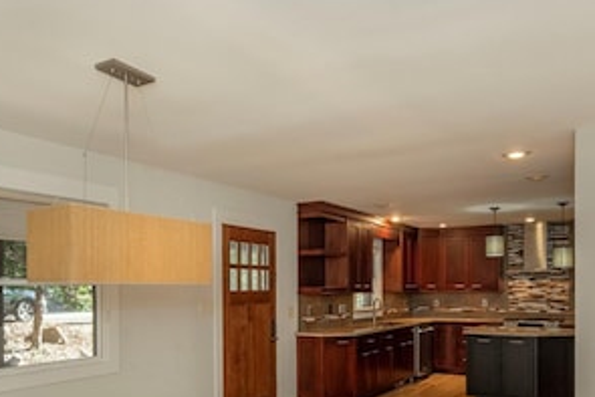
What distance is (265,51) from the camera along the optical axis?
97.3 inches

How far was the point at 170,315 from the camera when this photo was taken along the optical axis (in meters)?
4.69

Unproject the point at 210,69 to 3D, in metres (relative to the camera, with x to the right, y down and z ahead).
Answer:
(-0.40, -0.56, 2.66)

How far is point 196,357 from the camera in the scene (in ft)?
16.1

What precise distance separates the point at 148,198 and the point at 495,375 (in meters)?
4.45

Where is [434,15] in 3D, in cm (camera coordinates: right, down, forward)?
(50, -64, 217)

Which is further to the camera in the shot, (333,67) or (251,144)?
(251,144)

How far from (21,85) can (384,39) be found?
5.85 feet

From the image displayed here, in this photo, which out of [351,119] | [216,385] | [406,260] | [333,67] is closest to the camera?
[333,67]

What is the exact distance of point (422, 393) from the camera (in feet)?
23.5

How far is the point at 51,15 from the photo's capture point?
2.15m

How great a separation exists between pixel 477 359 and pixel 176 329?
3.76 meters

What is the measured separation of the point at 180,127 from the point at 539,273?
7106 millimetres

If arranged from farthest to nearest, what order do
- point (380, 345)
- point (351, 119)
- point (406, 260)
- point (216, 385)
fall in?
1. point (406, 260)
2. point (380, 345)
3. point (216, 385)
4. point (351, 119)

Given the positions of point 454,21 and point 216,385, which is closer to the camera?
point 454,21

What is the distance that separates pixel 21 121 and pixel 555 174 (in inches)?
170

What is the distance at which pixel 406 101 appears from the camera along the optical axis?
3.11 m

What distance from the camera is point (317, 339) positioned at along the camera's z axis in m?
6.33

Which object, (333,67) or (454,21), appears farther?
(333,67)

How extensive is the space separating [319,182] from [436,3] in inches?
133

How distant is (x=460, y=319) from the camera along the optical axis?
8.98 meters

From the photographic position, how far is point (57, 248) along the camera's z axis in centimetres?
235

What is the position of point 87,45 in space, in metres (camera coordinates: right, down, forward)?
(-0.86, -0.60, 2.41)
